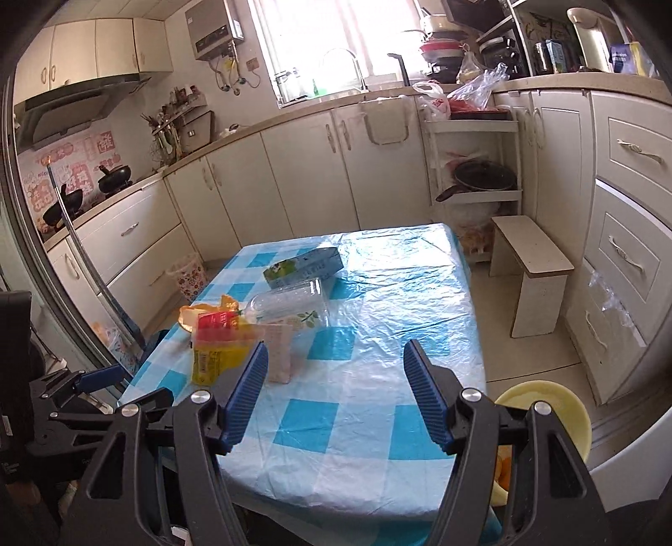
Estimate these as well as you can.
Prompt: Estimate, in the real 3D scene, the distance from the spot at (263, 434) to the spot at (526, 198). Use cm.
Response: 108.7cm

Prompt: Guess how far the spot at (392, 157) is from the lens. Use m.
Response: 1.036m

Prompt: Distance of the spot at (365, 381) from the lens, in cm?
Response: 25.1cm

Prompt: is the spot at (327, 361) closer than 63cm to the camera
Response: yep

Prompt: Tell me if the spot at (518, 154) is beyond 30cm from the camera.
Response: yep

